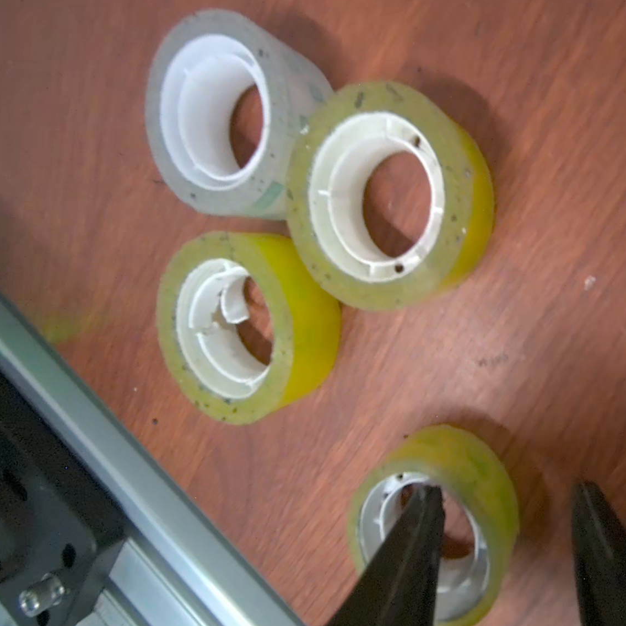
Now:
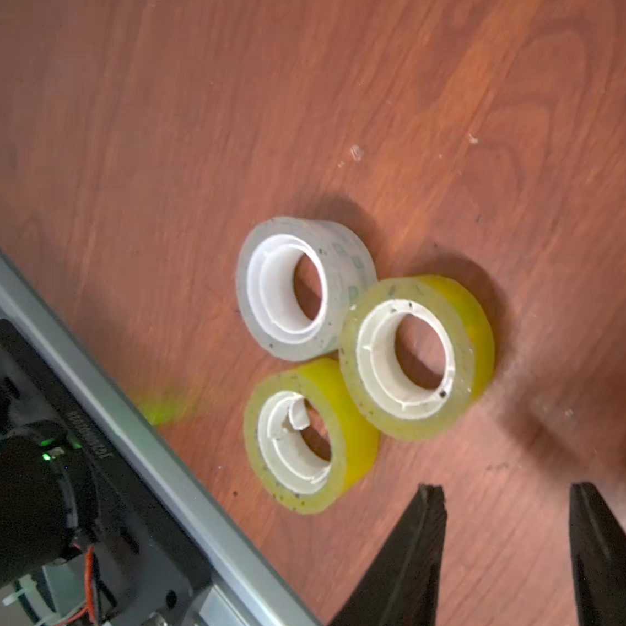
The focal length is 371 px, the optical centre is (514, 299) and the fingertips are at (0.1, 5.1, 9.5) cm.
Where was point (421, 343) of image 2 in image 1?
[398, 204]
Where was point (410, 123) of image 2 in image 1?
out of view
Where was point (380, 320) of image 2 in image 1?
[343, 152]
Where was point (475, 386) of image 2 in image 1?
[469, 247]
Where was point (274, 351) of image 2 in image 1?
[197, 203]
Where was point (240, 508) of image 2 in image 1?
[161, 439]
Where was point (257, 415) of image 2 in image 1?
[174, 296]
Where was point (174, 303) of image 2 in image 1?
[77, 178]
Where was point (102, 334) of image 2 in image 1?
out of view
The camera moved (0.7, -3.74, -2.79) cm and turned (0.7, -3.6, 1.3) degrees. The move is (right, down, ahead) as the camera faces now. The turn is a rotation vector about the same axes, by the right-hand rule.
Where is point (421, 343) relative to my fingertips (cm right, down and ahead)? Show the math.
Match in image 1: (398, 204)
Lens distortion: small
Corrected for the turn = (398, 204) rotated by (-0.7, 3.6, -1.3) degrees = (421, 213)
Disparity in y = 213 − 343 = -130 px
Pixels from centre = 213 − 299 = -86 px
Depth = (focal length × move down − pixels from centre × move ahead) / disparity = (371 × (-3.74) − (-86) × (-2.79)) / (-130) = (-1387.54 − 239.94) / (-130) = -1627.48 / (-130) = 12.5 cm
Right of the camera = (x − centre x) × depth / focal length = (421 − 514) × 12.5 / 371 = -3.1 cm
Down from the camera = (y − centre y) × depth / focal length = (343 − 299) × 12.5 / 371 = 1.5 cm
From the fingertips = (right, down, depth) − fingertips = (-3.1, 1.5, 12.5) − (0.1, 5.1, 9.5) = (-3.2, -3.6, 3.0) cm
Between the fingers? no
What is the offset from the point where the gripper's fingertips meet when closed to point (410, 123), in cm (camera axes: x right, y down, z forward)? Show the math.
Match in image 1: out of view, so can't triangulate
Depth ≈ 12.6 cm
Right of the camera ≈ -3.5 cm
Down from the camera ≈ -5.6 cm
From the fingertips = (right, down, depth) − fingertips = (-3.5, -5.6, 12.6) − (0.1, 5.1, 9.5) = (-3.6, -10.7, 3.1) cm
Between the fingers? no
